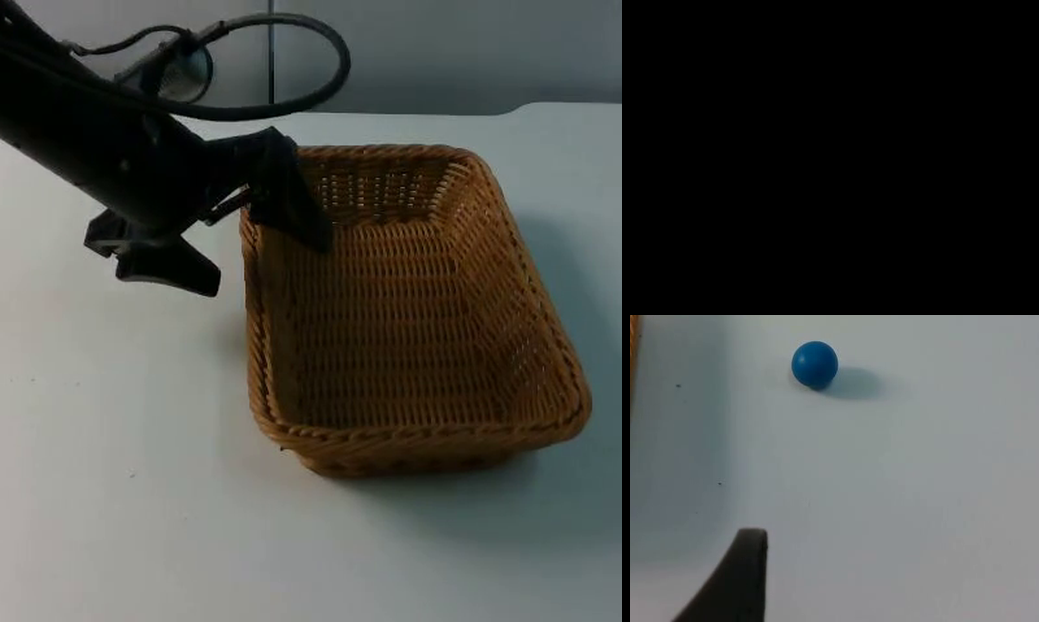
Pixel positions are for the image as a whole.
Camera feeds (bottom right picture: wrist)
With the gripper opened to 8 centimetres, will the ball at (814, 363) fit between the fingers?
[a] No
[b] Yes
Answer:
b
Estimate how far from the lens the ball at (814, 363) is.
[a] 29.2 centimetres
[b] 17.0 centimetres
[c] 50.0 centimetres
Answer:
c
